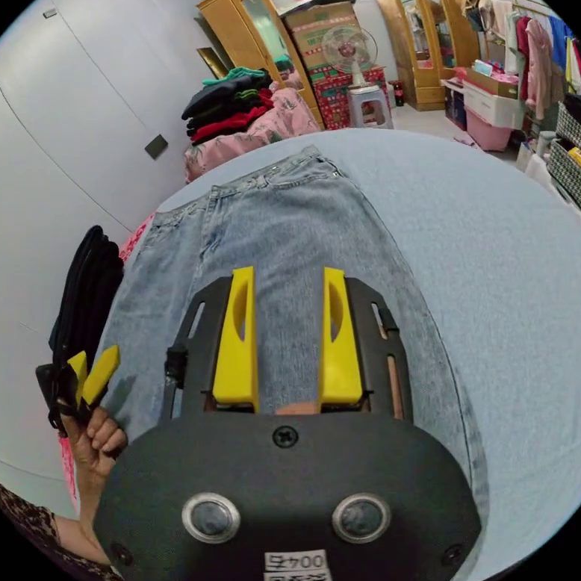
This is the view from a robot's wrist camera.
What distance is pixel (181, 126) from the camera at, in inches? 38.4
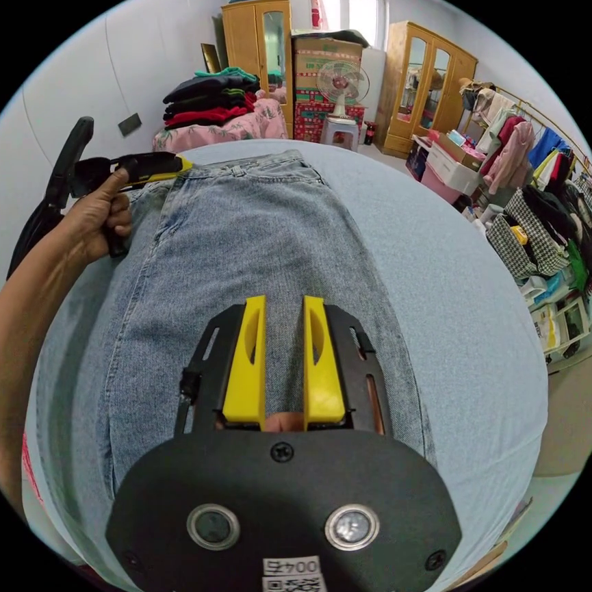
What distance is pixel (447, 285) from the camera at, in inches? 8.0
